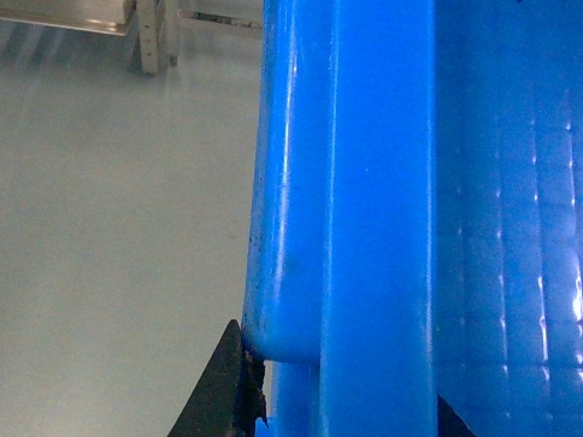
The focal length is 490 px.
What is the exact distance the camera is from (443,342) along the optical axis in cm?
22.9

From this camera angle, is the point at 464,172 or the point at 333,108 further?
the point at 464,172

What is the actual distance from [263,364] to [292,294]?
0.013m

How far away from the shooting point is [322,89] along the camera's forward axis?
7.3cm

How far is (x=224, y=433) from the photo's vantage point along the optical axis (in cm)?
6.4

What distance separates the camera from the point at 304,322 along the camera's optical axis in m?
0.068

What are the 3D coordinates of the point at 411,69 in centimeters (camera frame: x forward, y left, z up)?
(7.0, -1.7, 2.1)

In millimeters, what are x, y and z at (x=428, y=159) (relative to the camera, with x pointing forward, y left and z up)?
(67, -18, 8)

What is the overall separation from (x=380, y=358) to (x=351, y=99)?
0.035 metres

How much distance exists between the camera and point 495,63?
26.3cm

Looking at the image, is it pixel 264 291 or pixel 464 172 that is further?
pixel 464 172

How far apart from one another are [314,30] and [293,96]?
0.43 inches

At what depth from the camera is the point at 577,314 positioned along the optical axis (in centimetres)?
24.3

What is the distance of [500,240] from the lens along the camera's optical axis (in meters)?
0.244

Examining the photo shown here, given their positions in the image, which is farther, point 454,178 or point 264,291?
point 454,178

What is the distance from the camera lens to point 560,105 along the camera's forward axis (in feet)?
0.871

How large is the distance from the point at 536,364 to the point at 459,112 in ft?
0.424

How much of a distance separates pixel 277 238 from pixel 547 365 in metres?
0.215

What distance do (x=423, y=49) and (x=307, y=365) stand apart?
0.156ft

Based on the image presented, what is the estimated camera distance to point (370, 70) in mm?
70

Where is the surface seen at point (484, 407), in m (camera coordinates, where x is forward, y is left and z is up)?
(0.223, -0.088, -0.087)
